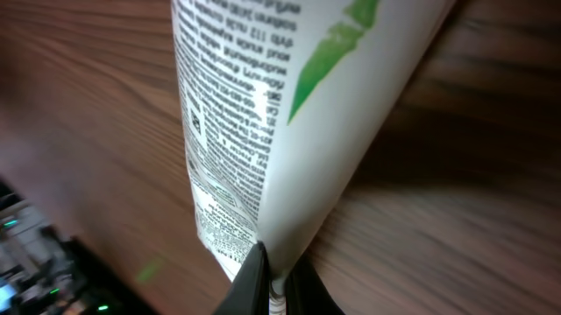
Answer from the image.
### Camera distance of point (526, 279)?
8 cm

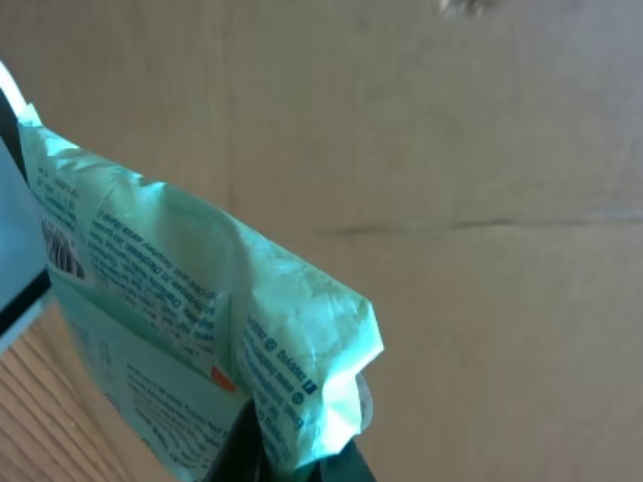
### Camera distance of point (325, 297)?
9 cm

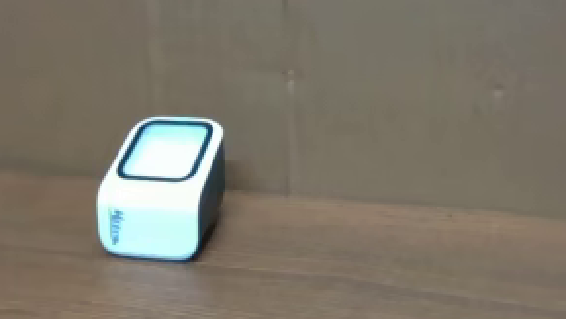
### Camera distance of point (459, 290)?
48 cm

